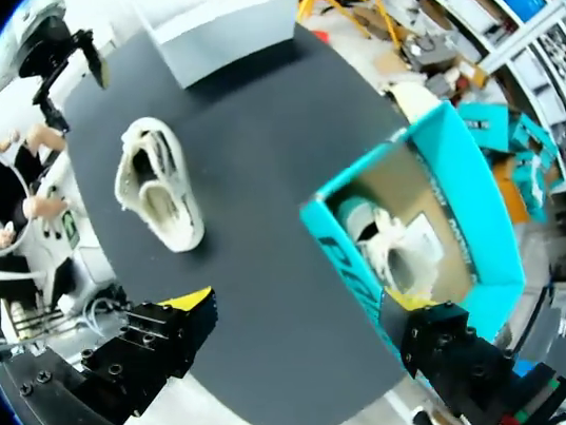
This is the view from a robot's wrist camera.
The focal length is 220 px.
Query: Is the surface at 372,65 more distant from the camera than 710 millimeters? Return a boolean.
Result: True
Query: Say the depth of the surface at 244,47.
Result: 385 millimeters
Query: Compare the surface at 366,250 with the surface at 334,64: which one is closer to the camera?
Result: The surface at 366,250
Query: Roughly how far is the surface at 366,250 from the surface at 372,65 in the actual scene?
Result: 1635 millimeters
Query: The surface at 192,312 is it farther from camera than the surface at 373,193? Return a boolean.
Result: False
Query: In this image, is the surface at 447,159 over 660 millimeters away from the camera? Return a boolean.
Result: False
Query: How far off is the surface at 334,64 from the surface at 244,47?
Result: 207 millimeters
